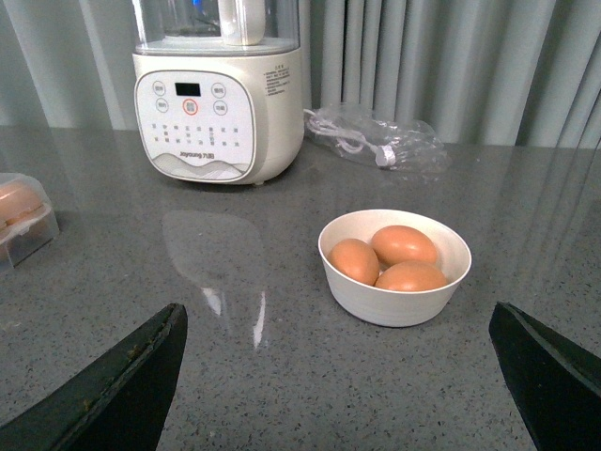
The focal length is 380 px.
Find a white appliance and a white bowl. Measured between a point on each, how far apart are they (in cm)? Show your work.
White appliance: at (218, 61), depth ~ 40.2 cm
White bowl: at (385, 307), depth ~ 26.3 cm
Difference across the image ~ 28.0 cm
Depth difference = 40.2 - 26.3 = 13.9 cm
Total distance = sqrt(difference across the image**2 + depth difference**2) = sqrt(28.0**2 + 13.9**2) = 31.3 cm
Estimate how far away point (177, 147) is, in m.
0.45
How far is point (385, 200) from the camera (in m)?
0.47
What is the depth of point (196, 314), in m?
0.30
